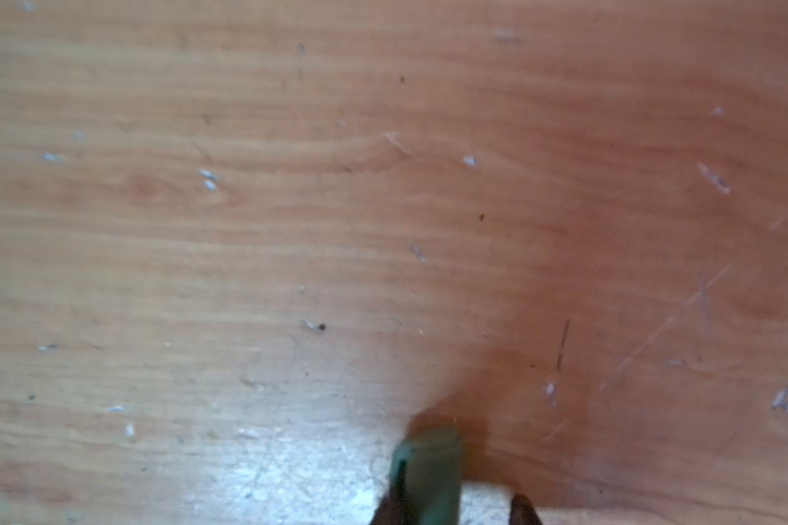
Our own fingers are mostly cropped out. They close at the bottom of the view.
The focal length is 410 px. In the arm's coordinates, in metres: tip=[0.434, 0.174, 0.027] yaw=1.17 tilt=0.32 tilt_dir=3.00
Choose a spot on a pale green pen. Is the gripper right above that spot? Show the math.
Pale green pen: pixel (428, 452)
Spot straight below the gripper: (450, 519)
Offset right in the picture ≈ -0.005 m
Offset up in the picture ≈ 0.014 m
Picture right, in the arm's axes = (cos(yaw), sin(yaw)) = (cos(1.17), sin(1.17)) = (0.390, 0.921)
Picture up, in the arm's axes = (-sin(yaw), cos(yaw)) = (-0.921, 0.390)
Move = offset right × picture right + offset up × picture up = -0.005 × (0.390, 0.921) + 0.014 × (-0.921, 0.390) = (-0.015, 0.001) m
Goal = tip + move = (0.434, 0.174) + (-0.015, 0.001) = (0.419, 0.175) m
Length of the move = √((-0.015)² + 0.001²) = 0.015 m
Lined up (within 0.02 m)? 0.015 < 0.02, so yes
